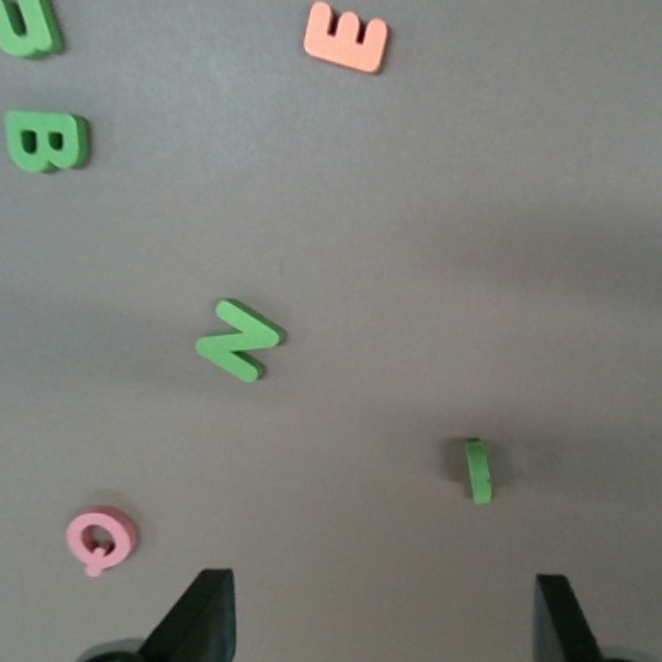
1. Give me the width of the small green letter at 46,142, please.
A gripper closing on the small green letter at 46,142 needs an opening of about 24mm.
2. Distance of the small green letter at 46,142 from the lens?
Relative to the camera, the small green letter at 46,142 sits at a depth of 280mm.
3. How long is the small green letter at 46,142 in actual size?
Based on the photo, the length of the small green letter at 46,142 is estimated at 34mm.
